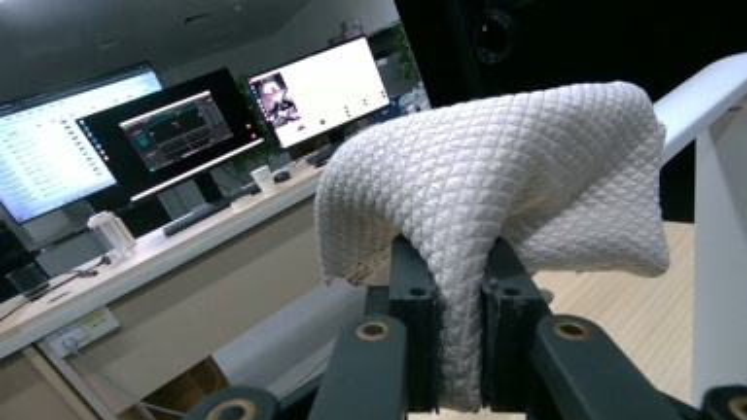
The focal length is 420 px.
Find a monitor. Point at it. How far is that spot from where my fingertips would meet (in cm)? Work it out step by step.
Where the fingertips would meet: pixel (447, 262), depth: about 11.4 cm
Monitor: pixel (53, 170), depth: about 350.6 cm
Ahead = object depth - fingertip depth = 350.6 - 11.4 = 339.2 cm
Right of the fingertips: about -300.9 cm
Down from the fingertips: about -54.4 cm
Straight-line distance = sqrt(ahead^2 + right^2 + down^2) = sqrt(339.2^2 + (-300.9)^2 + (-54.4)^2) = 456.7 cm
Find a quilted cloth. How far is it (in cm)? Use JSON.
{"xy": [528, 168], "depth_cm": 9.3}
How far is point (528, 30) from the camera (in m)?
1.347
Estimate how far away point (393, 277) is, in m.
0.084
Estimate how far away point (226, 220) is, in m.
1.495
